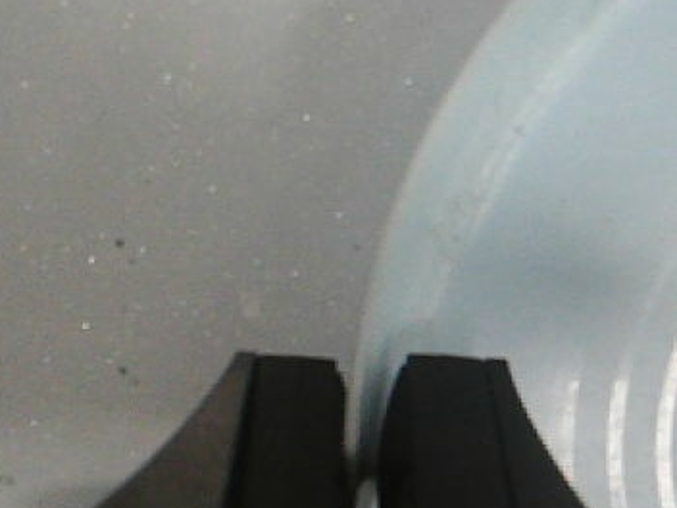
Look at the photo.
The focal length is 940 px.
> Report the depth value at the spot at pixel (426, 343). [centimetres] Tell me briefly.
Depth: 12.8 centimeters.
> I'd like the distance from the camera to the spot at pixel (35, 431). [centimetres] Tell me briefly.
Maybe 12.7 centimeters.
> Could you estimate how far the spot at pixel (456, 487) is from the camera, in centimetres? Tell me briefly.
8.9 centimeters, roughly.
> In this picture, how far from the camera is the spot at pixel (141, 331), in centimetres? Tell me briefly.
It's about 12.5 centimeters away.
